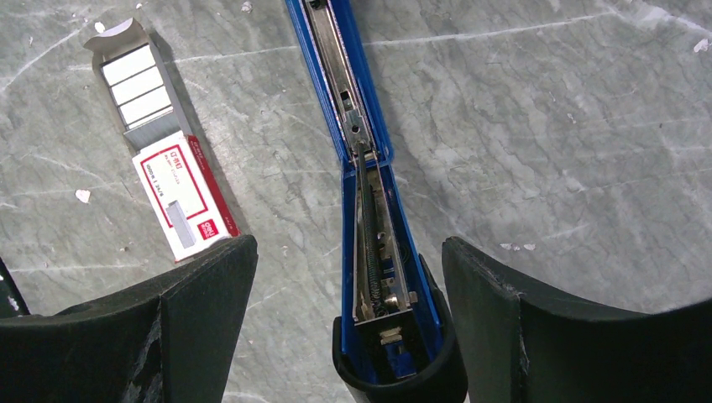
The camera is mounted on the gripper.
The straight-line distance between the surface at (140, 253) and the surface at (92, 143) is 77 mm.
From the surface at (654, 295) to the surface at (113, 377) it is 271 mm.
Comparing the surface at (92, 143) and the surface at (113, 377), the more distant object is the surface at (92, 143).
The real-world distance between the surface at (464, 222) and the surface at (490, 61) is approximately 97 mm.
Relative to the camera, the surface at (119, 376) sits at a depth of 67 mm.
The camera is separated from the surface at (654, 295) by 218 mm.
